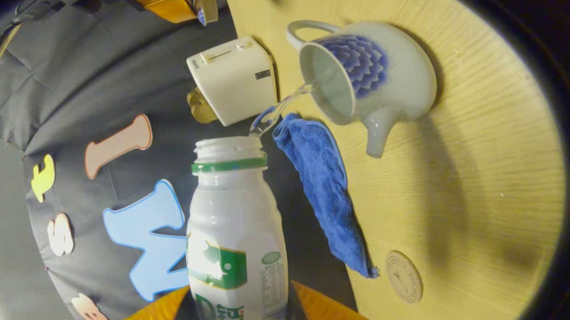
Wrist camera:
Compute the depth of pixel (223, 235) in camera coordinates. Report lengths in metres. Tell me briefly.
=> In this image, the depth of pixel (223, 235) is roughly 0.087 m.
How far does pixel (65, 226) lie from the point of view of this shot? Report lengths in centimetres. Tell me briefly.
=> The camera is separated from pixel (65, 226) by 50.6 cm.
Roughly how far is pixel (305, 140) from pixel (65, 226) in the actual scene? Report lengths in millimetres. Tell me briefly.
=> The distance from pixel (305, 140) to pixel (65, 226) is 969 mm.
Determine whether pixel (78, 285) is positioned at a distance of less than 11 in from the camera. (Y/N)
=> N.
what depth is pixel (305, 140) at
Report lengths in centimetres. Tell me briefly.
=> The z-distance from the camera to pixel (305, 140) is 44.5 cm.
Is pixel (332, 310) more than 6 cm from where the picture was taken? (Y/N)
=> Y.
